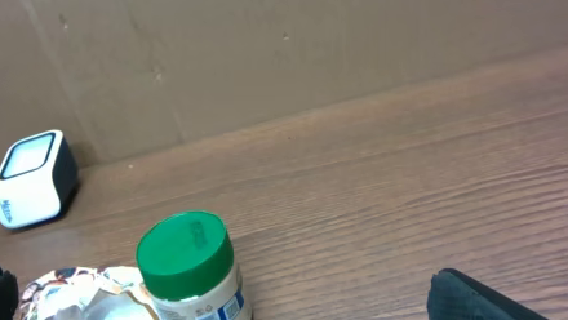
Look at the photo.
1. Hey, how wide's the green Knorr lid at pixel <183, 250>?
Best guess: 6.2 centimeters.
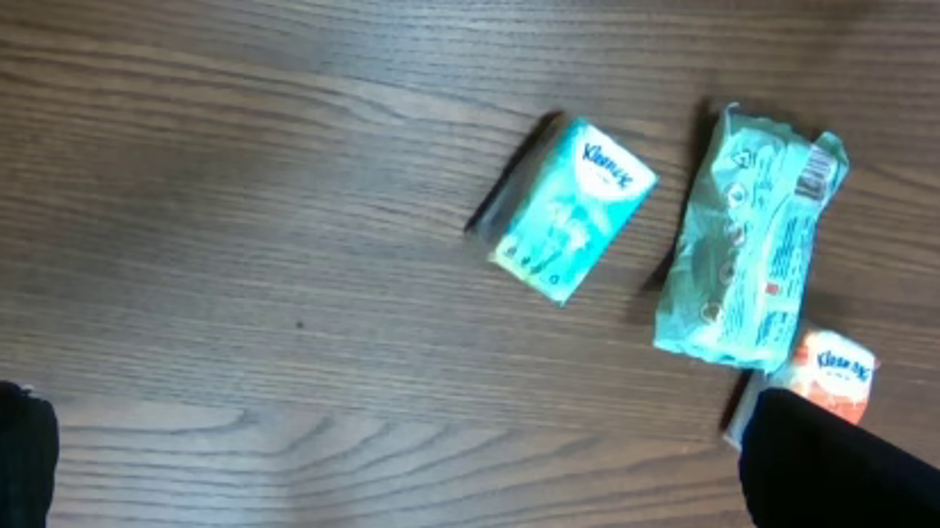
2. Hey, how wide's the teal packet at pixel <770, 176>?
Best guess: 6.1 centimeters.
